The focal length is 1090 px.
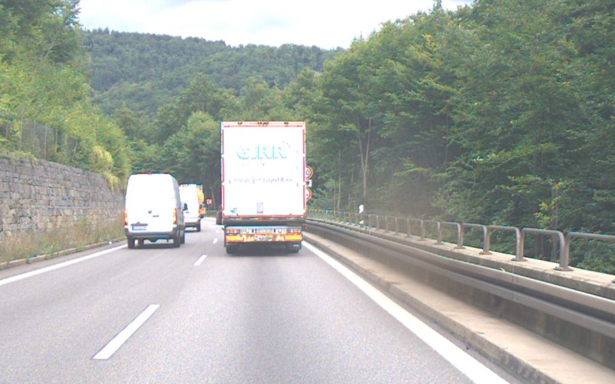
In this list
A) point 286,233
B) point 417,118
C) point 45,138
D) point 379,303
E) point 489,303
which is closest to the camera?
point 489,303

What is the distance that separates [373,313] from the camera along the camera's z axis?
15830 mm

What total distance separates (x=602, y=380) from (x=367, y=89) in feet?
186

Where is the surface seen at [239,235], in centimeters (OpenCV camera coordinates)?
(-204, 123, 3260)

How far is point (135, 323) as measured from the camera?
14010 millimetres

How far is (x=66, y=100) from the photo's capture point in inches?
2284

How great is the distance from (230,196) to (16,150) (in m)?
8.97

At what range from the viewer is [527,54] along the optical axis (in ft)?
113

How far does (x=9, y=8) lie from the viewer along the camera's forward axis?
53566 millimetres

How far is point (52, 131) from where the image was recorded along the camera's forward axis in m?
45.8

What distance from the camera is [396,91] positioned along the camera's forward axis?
54084 millimetres

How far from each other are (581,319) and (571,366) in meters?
0.84

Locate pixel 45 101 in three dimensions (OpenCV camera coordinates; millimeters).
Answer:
(-11600, -3815, 48134)

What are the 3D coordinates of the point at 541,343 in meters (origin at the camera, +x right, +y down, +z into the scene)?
(2.36, 1.46, 11.12)

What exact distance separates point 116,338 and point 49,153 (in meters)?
33.9

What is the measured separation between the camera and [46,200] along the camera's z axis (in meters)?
39.5

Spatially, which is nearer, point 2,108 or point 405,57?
point 2,108

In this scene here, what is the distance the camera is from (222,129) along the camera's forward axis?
104ft

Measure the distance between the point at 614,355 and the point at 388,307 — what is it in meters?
7.33

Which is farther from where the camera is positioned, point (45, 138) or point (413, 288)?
point (45, 138)

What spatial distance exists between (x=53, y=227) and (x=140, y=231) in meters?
3.21

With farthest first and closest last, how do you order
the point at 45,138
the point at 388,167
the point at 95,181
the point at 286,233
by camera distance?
the point at 388,167
the point at 95,181
the point at 45,138
the point at 286,233

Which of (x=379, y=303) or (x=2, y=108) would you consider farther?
(x=2, y=108)
